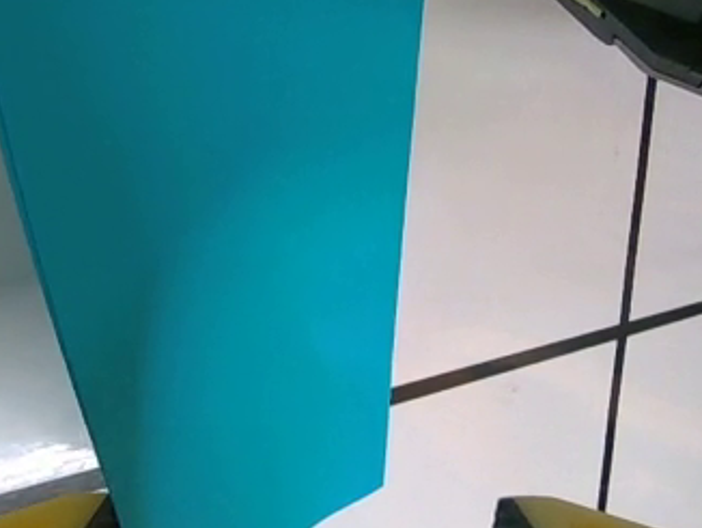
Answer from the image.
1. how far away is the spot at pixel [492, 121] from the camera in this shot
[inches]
about 6.8 in
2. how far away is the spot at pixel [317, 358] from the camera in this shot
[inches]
about 6.1 in
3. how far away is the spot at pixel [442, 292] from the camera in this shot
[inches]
about 7.0 in
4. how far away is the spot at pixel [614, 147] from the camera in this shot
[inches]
about 7.9 in
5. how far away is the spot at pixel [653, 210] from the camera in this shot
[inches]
about 8.5 in
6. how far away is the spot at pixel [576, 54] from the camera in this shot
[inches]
about 7.3 in
